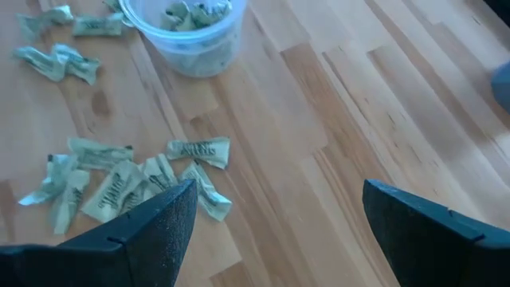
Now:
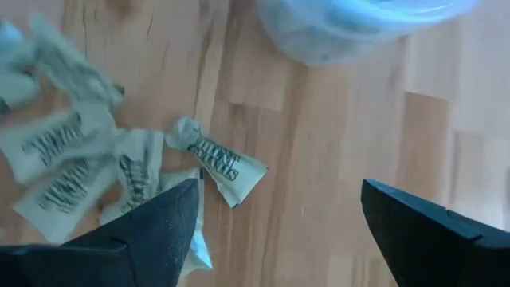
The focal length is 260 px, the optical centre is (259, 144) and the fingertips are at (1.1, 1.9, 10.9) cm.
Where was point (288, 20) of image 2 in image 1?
[187, 60]
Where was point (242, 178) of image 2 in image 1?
[219, 150]
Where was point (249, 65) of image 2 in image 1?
[186, 96]
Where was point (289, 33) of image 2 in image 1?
[192, 65]
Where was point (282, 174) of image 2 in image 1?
[240, 136]
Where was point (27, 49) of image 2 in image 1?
[73, 159]
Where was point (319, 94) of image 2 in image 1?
[233, 84]
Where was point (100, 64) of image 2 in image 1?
[111, 143]
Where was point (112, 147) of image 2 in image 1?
[142, 175]
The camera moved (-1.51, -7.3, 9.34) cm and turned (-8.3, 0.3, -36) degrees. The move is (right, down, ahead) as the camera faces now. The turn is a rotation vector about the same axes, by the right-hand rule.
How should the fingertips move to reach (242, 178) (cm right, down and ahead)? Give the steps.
Same point in image 1: (219, 150)
Lens distortion: small
With the camera's turn undone = (219, 150) rotated by (8.3, -0.3, 36) degrees = (233, 89)
Parallax in y = 89 − 178 = -89 px
Pixels from centre = 89 − 144 = -55 px
Depth = (focal length × move down − pixels from centre × move ahead) ÷ parallax = (260 × (-7.3) − (-55) × 9.34) ÷ (-89) = (-1898 − (-513.7)) ÷ (-89) = -1384.3 ÷ (-89) = 15.6 cm
Right of the camera = (x − centre x) × depth ÷ focal length = (242 − 259) × 15.6 ÷ 260 = -1.0 cm
Down from the camera = (y − centre y) × depth ÷ focal length = (178 − 144) × 15.6 ÷ 260 = 2.0 cm
Offset = (right, down, depth) − fingertips = (-1.0, 2.0, 15.6) − (1.1, 1.9, 10.9) = (-2.1, 0.1, 4.7) cm
Between the fingers? no
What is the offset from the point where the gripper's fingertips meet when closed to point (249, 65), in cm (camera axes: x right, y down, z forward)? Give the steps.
Same point in image 1: (186, 96)
Lens distortion: small
With the camera's turn undone = (186, 96) rotated by (8.3, -0.3, 36) degrees = (237, 21)
Parallax in y = 21 − 65 = -44 px
Pixels from centre = 21 − 144 = -123 px
Depth = (focal length × move down − pixels from centre × move ahead) ÷ parallax = (260 × (-7.3) − (-123) × 9.34) ÷ (-44) = (-1898 − (-1148.82)) ÷ (-44) = -749.18 ÷ (-44) = 17.0 cm
Right of the camera = (x − centre x) × depth ÷ focal length = (249 − 259) × 17.0 ÷ 260 = -0.7 cm
Down from the camera = (y − centre y) × depth ÷ focal length = (65 − 144) × 17.0 ÷ 260 = -5.2 cm
Offset = (right, down, depth) − fingertips = (-0.7, -5.2, 17.0) − (1.1, 1.9, 10.9) = (-1.8, -7.1, 6.1) cm
Between the fingers? no
